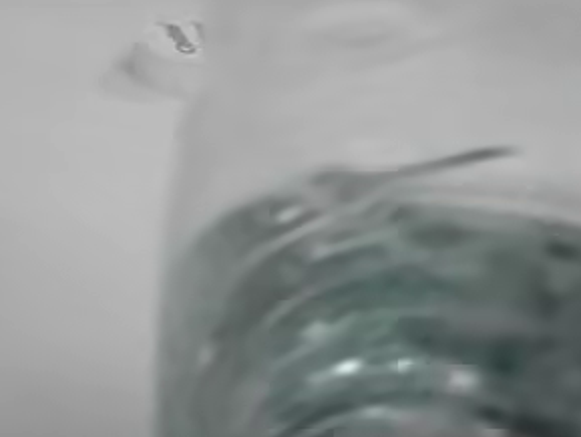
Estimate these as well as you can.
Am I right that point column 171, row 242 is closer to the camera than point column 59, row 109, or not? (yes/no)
yes

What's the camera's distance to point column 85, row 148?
roughly 28.3 centimeters

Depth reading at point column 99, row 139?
roughly 28.8 centimeters

